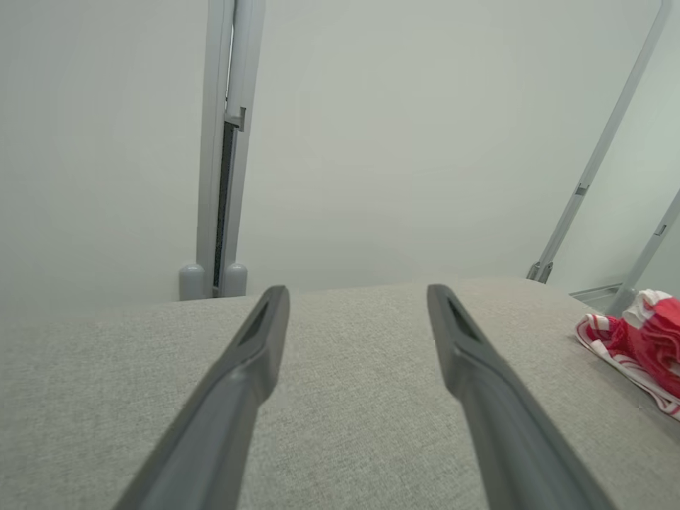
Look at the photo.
closer to viewer pixel 295,255 vs pixel 15,281 ... pixel 15,281
farther object (pixel 278,57 | pixel 10,341) ... pixel 278,57
measured distance pixel 278,57 to pixel 263,98 ... 62 millimetres
pixel 157,156 z distance from camera ... 517 millimetres
real distance pixel 10,341 to pixel 15,281 ... 366 millimetres
pixel 263,98 z-depth ... 544 millimetres
distance between pixel 295,255 and pixel 157,156 ... 285 millimetres
